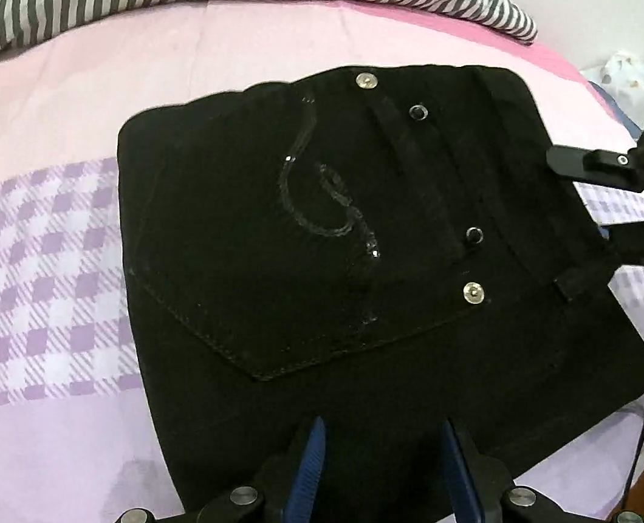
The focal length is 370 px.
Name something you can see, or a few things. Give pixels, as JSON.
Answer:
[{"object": "bed sheet", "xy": [14, 281]}]

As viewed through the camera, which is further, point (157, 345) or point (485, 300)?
point (485, 300)

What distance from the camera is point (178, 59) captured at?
25.2 cm

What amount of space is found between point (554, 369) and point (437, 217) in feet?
0.308

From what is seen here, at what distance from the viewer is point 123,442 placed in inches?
4.84

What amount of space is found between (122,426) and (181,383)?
3.7cm

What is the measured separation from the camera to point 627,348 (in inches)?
6.34

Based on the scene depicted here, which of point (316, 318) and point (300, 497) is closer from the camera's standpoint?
point (300, 497)

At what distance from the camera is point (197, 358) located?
0.131 m

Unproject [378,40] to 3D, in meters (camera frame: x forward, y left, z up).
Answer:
(0.327, -0.046, 0.226)

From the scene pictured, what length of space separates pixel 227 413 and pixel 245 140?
120 mm

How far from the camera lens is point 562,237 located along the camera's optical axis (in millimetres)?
174

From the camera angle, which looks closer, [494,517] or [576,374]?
[494,517]

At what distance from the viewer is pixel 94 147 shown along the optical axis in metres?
0.194

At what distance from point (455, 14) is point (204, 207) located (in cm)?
48.9

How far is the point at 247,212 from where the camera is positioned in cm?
15.6

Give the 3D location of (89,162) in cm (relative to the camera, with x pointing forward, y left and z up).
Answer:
(18.8, 14.1, 6.5)

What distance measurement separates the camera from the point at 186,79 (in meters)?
0.240
